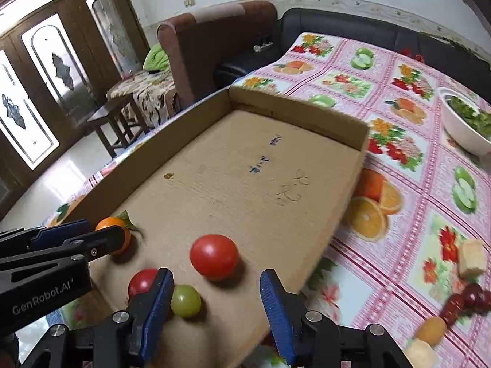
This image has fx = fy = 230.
Looking at the small orange located at (390, 201) and the red tomato located at (214, 257), the one further back is the small orange.
The real-world width of the red tomato located at (214, 257) is close to 3.4 centimetres.
